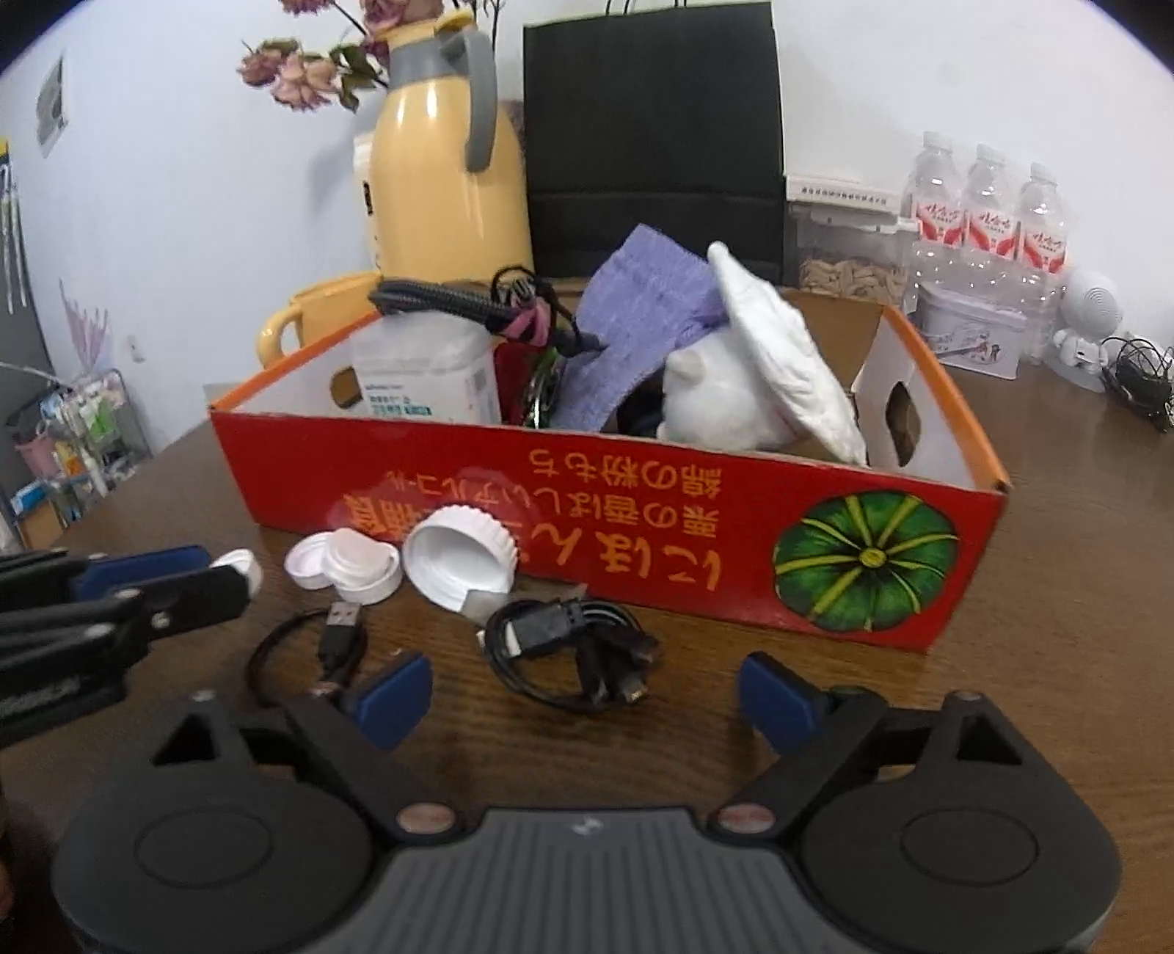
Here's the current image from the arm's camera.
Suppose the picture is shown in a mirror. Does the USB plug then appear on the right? yes
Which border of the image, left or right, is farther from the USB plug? right
